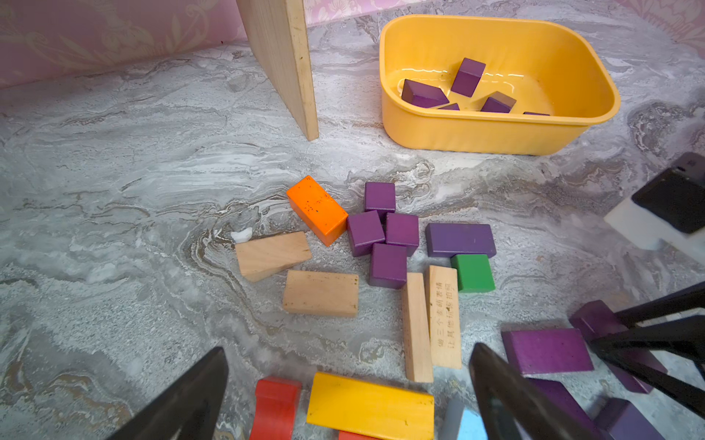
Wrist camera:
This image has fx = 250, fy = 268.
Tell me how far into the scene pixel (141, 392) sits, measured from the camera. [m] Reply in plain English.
Seen from the camera, pixel (141, 392) lies at a depth of 0.193 m.
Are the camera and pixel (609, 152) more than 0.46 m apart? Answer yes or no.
no
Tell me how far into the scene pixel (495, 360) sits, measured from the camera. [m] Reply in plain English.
Looking through the camera, pixel (495, 360) is about 0.081 m away.
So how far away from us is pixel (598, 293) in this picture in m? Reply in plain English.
Pixel (598, 293) is at a depth of 0.232 m.
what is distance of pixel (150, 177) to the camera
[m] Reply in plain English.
The range from the camera to pixel (150, 177) is 0.279 m.
